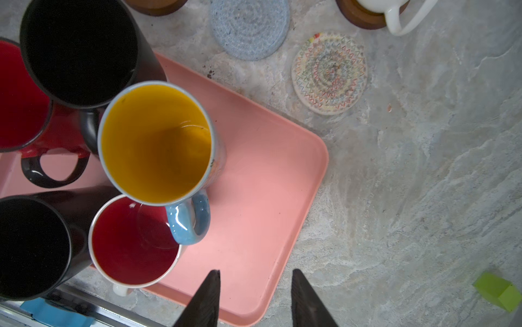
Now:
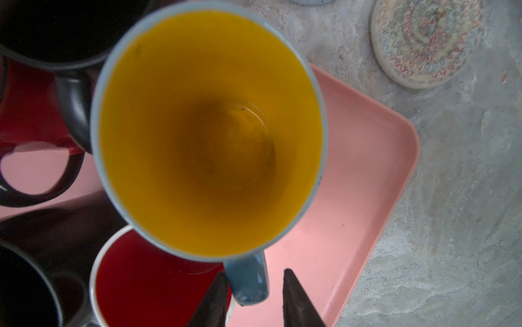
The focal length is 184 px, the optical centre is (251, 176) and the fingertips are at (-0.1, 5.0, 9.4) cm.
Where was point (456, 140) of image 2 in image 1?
[360, 151]
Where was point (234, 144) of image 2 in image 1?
[192, 152]
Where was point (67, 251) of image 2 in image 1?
[76, 215]
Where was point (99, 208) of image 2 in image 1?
[94, 195]
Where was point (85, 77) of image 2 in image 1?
[96, 112]
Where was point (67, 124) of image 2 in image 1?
[84, 137]
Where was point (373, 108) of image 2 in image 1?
[294, 128]
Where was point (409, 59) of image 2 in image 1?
[319, 95]
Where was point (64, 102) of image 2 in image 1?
[83, 125]
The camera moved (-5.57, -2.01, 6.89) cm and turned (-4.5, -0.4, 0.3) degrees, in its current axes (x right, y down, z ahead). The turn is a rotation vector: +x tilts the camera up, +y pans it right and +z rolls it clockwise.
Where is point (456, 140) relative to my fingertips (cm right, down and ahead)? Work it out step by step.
Same point in image 1: (360, 151)
Lens distortion: small
With the camera's turn undone = (360, 151) rotated by (4.5, 0.4, -0.3) degrees = (363, 135)
Shift in x = 363 - 456 = -93 px
Pixels from centre = 363 - 251 = 112 px
Depth = (focal length * move right - pixels from centre * move ahead) / shift = (184 * (-5.57) - 112 * 6.89) / (-93) = (-1024.88 - 771.68) / (-93) = -1796.56 / (-93) = 19.3 cm
Right of the camera ~ 21.6 cm
Down from the camera ~ -3.6 cm
Offset = (right, down, depth) - fingertips = (21.6, -3.6, 19.3) - (-0.1, 5.0, 9.4) = (21.7, -8.6, 9.9) cm
Between the fingers? no
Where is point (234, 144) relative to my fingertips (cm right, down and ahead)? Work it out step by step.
Same point in image 1: (192, 152)
Lens distortion: small
With the camera's turn undone = (192, 152) rotated by (4.5, 0.4, -0.3) degrees = (192, 138)
Shift in x = 192 - 234 = -42 px
Pixels from centre = 192 - 251 = -59 px
Depth = (focal length * move right - pixels from centre * move ahead) / shift = (184 * (-5.57) - (-59) * 6.89) / (-42) = (-1024.88 - (-406.51)) / (-42) = -618.37 / (-42) = 14.7 cm
Right of the camera = (x - centre x) * depth / focal length = (234 - 251) * 14.7 / 184 = -1.4 cm
Down from the camera = (y - centre y) * depth / focal length = (144 - 176) * 14.7 / 184 = -2.6 cm
Offset = (right, down, depth) - fingertips = (-1.4, -2.6, 14.7) - (-0.1, 5.0, 9.4) = (-1.3, -7.6, 5.3) cm
Between the fingers? no
